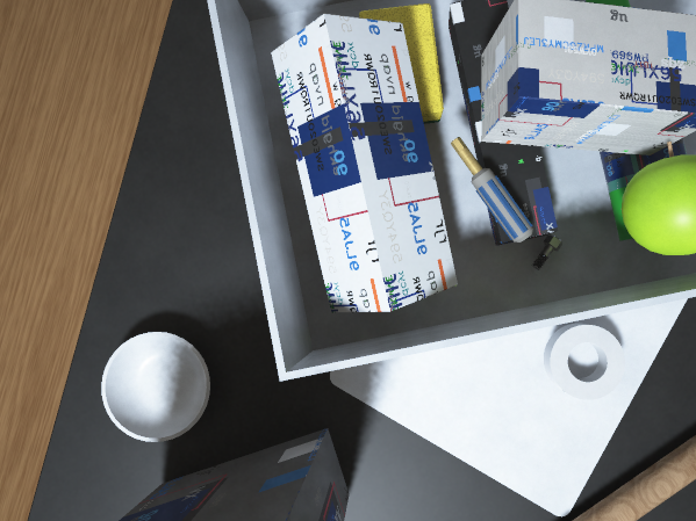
estimated 3D distance, the surface at (313, 1) to the surface at (432, 55) ... 0.116 m
distance camera to the box at (597, 77) ... 0.304 m
d(the box at (597, 77), the bolt at (547, 251)) ... 0.162 m
the bolt at (547, 251) distance to camera ... 0.430 m
the bowl at (156, 386) range from camera ... 0.463 m
farther from lens, the surface at (349, 217) or the surface at (633, 0) ... The surface at (633, 0)
range to the surface at (420, 449) ... 0.446 m
lens-to-surface at (528, 174) distance ... 0.408 m
